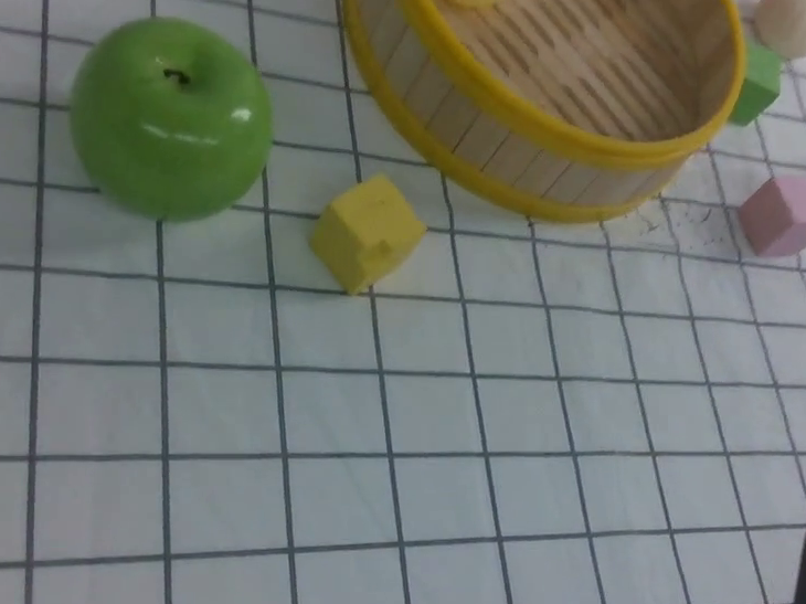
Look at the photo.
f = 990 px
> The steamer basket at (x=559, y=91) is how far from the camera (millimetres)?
about 546 millimetres
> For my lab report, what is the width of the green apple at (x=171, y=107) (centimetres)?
about 7.8 centimetres
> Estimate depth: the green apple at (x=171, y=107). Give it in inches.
about 15.3 inches
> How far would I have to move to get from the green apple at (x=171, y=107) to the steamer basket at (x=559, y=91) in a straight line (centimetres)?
about 23.1 centimetres
